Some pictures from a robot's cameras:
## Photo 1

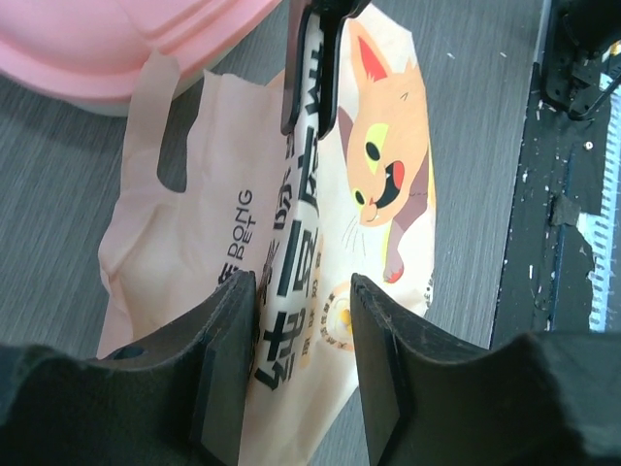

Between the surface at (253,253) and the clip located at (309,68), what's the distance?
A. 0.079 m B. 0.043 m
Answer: A. 0.079 m
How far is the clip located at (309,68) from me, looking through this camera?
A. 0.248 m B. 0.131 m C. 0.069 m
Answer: B. 0.131 m
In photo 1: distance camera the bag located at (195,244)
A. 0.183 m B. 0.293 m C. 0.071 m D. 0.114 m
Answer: A. 0.183 m
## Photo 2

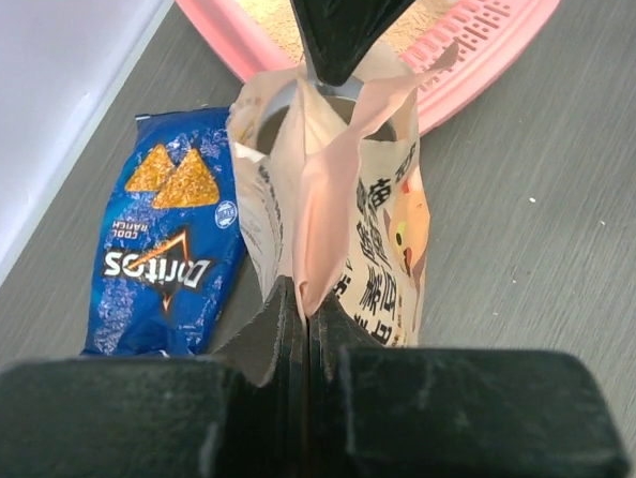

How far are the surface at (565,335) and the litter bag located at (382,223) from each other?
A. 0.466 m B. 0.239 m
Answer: B. 0.239 m
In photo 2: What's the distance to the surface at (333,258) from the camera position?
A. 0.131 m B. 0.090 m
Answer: A. 0.131 m
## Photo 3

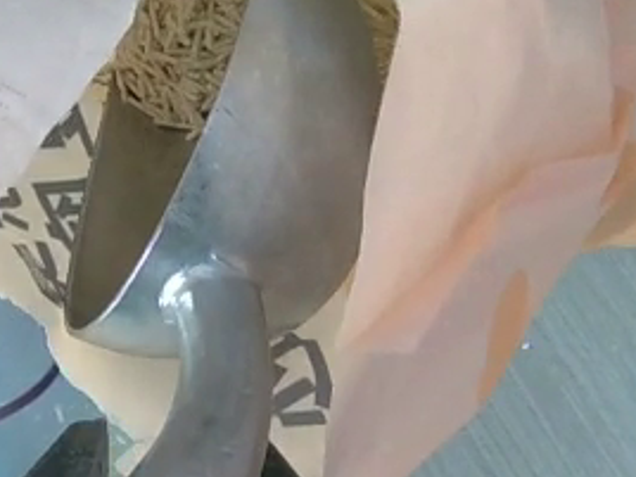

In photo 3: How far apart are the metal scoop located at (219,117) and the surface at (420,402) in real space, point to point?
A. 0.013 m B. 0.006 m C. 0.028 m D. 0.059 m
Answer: D. 0.059 m
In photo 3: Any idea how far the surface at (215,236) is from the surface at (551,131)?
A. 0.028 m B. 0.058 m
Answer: B. 0.058 m
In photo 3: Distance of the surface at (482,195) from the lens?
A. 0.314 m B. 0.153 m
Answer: B. 0.153 m
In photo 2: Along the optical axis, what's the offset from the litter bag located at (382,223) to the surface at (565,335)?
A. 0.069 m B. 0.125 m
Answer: B. 0.125 m
